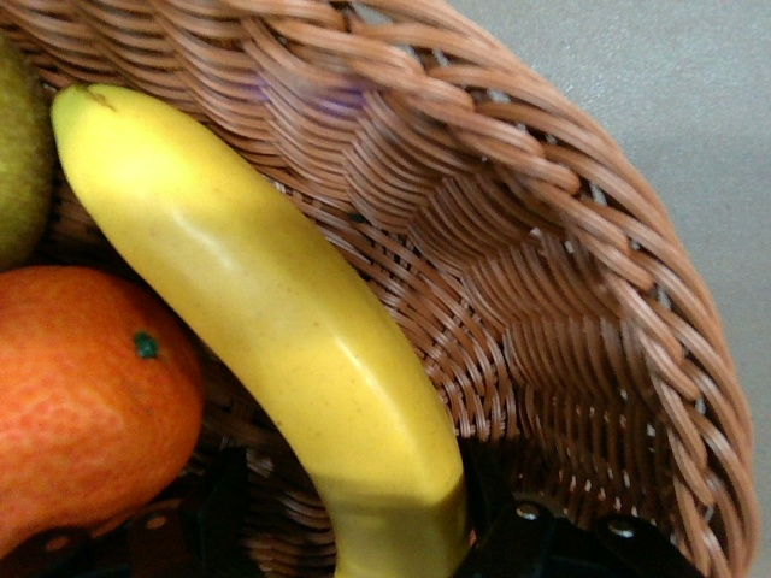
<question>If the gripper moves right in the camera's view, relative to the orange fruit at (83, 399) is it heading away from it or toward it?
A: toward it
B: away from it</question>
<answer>B</answer>
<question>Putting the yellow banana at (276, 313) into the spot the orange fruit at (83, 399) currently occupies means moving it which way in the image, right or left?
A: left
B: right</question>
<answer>A</answer>
